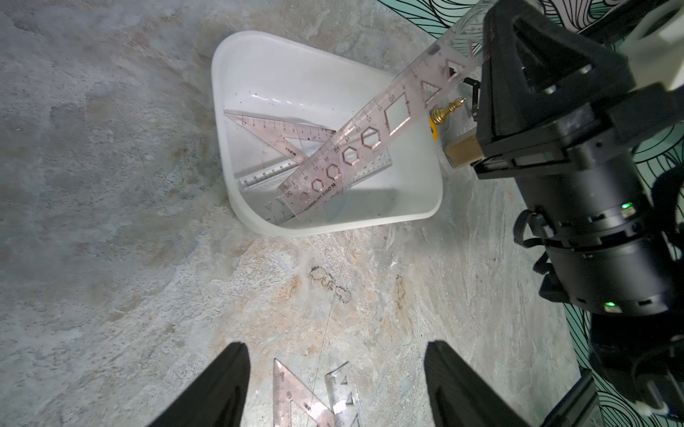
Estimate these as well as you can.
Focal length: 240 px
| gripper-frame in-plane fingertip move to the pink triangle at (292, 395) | 41 mm left, 143 mm down |
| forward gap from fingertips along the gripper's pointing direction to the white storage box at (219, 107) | 118 mm |
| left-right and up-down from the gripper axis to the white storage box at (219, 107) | 81 mm left, 77 mm up |
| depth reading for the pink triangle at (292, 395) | 215 mm |
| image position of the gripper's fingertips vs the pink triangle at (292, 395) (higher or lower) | higher |
